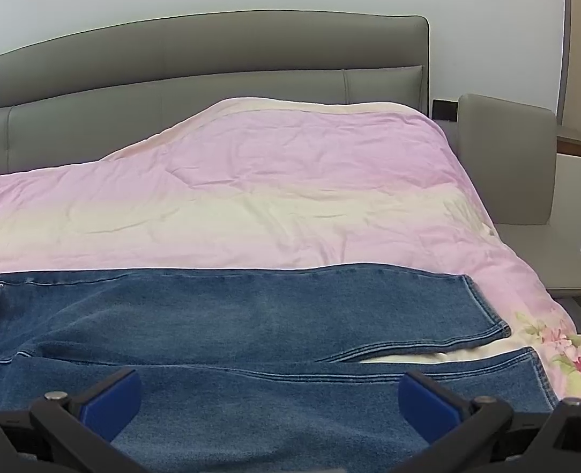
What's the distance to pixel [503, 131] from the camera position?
Maybe 117.9 cm.

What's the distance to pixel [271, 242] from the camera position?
Maybe 74.6 cm.

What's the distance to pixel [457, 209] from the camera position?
Maybe 86.1 cm.

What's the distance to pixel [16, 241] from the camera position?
Maybe 75.3 cm.

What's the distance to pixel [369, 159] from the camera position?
Maybe 102.0 cm.

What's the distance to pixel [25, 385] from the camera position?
Maybe 40.7 cm.

